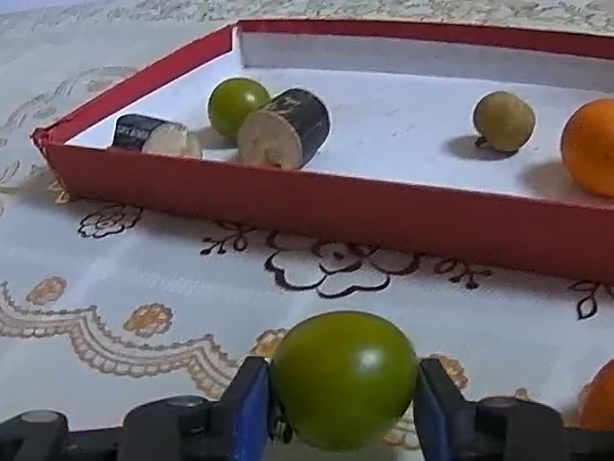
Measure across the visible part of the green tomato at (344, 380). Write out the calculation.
Physical size ≈ 3.0 cm
Edges: (344, 311), (344, 451)
Apparent size = 451 − 311 = 140 px
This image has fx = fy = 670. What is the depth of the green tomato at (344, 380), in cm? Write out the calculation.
Distance from the camera = focal length × physical size ÷ apparent size = 670 × 3.0 ÷ 140 = 14.4 cm
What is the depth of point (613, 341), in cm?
20.5
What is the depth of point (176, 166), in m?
0.27
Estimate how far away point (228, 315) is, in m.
0.24
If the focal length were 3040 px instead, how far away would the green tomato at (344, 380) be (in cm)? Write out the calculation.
Distance from the camera = focal length × physical size ÷ apparent size = 3040 × 3.0 ÷ 140 = 65.1 cm
